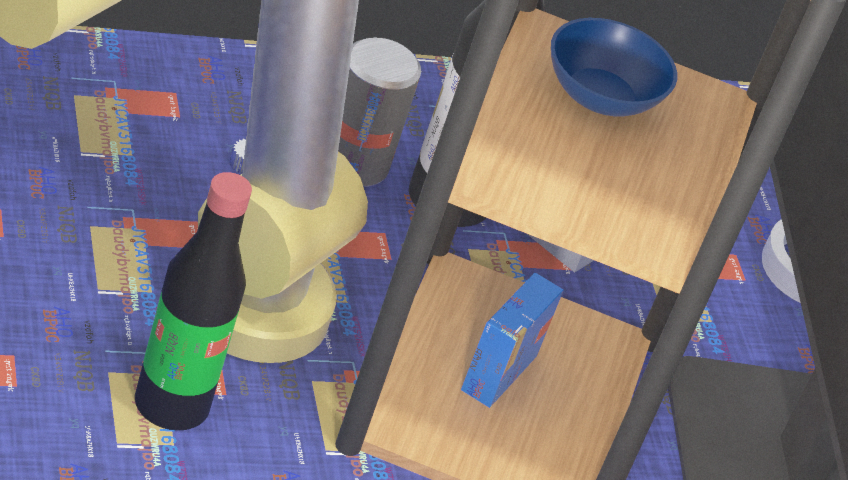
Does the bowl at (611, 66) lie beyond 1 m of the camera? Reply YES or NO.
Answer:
YES
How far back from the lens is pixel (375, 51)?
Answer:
About 2.18 m.
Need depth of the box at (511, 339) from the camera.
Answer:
Somewhere near 2.01 m.
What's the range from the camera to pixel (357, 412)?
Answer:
Looks like 1.97 m.
